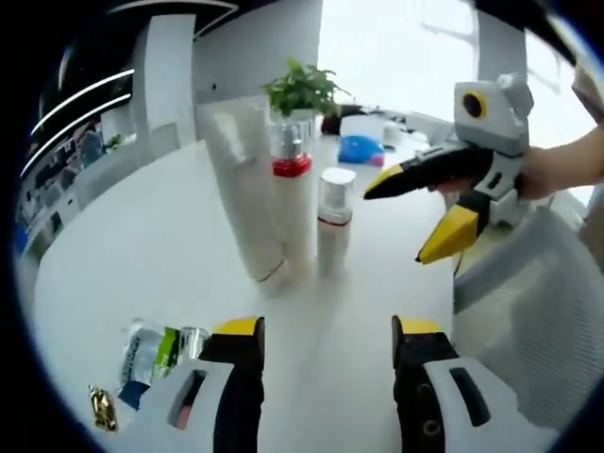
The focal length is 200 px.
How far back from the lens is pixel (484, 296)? approximately 182mm
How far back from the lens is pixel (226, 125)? approximately 95mm
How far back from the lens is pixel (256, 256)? approximately 164mm
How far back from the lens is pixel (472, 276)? approximately 207mm
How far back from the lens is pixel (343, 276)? approximately 233mm
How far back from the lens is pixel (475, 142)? approximately 136mm
